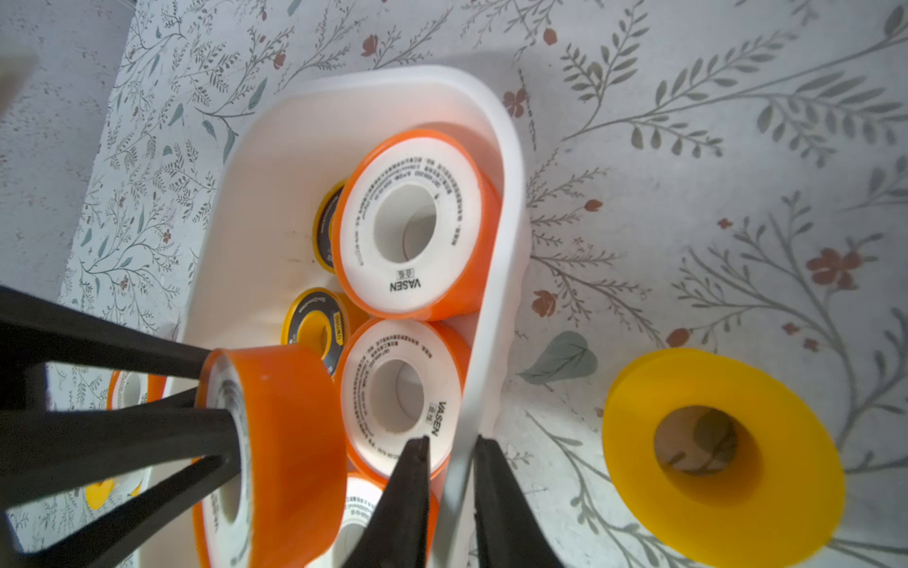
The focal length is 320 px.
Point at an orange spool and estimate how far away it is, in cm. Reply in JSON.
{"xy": [414, 273], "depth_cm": 12.3}
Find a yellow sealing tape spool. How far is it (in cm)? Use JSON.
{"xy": [755, 515], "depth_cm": 9.1}
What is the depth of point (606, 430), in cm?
11.0
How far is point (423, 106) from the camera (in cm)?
13.2
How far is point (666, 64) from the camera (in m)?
0.141
